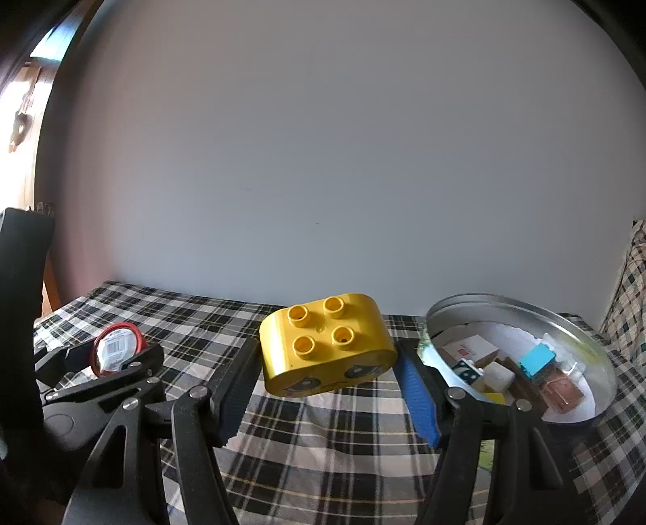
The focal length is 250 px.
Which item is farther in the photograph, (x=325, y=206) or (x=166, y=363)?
(x=325, y=206)

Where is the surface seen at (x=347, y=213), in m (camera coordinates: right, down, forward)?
(0.034, -0.094, 0.354)

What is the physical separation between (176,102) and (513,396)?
2.155ft

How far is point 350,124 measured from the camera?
12.08 inches

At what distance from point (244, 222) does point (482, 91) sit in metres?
0.451

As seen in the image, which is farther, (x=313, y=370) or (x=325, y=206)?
(x=325, y=206)

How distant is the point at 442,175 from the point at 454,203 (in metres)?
0.046

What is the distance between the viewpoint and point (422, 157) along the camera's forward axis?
311 millimetres

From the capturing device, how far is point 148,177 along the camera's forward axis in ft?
1.193

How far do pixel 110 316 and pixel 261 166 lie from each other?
35.3 cm

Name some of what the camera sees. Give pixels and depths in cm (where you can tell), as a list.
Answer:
- round metal tin [573,330]
- yellow toy brick [327,349]: 8.3 cm

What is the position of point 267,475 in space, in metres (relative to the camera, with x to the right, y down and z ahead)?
(-0.040, 0.141, 0.134)

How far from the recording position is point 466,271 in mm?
361

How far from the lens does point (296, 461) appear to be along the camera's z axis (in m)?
0.148

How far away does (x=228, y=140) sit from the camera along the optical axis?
0.332 meters

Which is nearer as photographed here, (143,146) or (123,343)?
(123,343)

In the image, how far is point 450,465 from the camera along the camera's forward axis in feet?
0.135

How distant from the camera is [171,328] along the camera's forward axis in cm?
30.3
